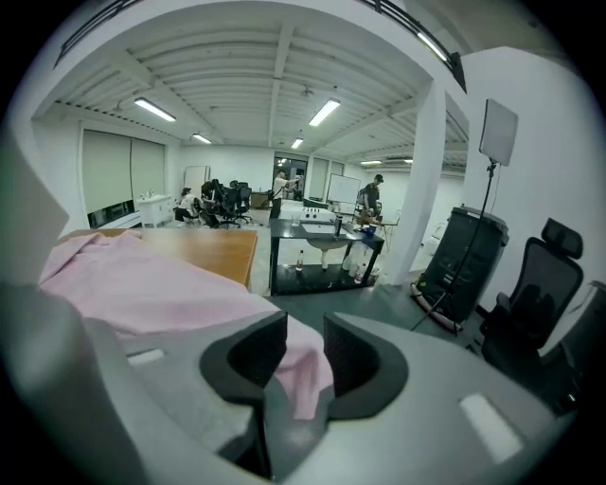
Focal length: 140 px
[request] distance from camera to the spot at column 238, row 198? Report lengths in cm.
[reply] The camera is 331.9 cm from the spot at column 238, row 198.
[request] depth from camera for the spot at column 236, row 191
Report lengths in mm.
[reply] Close to 3112 mm.
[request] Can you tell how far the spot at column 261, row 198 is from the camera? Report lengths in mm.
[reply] I'd estimate 5441 mm.
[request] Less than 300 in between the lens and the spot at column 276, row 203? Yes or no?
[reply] Yes.
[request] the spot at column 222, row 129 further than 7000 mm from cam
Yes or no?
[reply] No.
